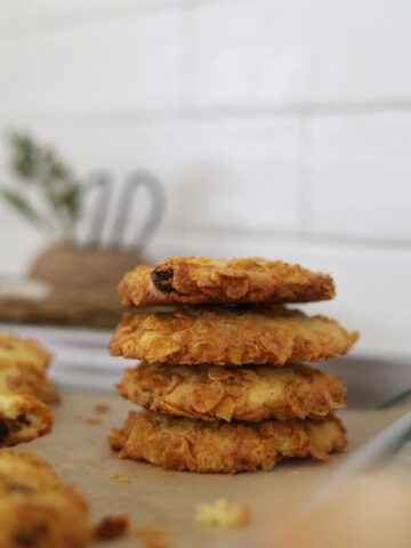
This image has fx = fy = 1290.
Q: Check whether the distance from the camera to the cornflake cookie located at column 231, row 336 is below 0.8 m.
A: yes
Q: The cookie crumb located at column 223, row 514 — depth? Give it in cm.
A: about 35.0 cm
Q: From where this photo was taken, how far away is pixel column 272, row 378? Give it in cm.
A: about 40.2 cm
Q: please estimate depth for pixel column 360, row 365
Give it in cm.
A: about 49.6 cm
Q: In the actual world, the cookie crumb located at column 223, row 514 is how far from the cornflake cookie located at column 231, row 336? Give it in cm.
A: about 6.3 cm
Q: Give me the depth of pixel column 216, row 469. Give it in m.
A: about 0.398 m
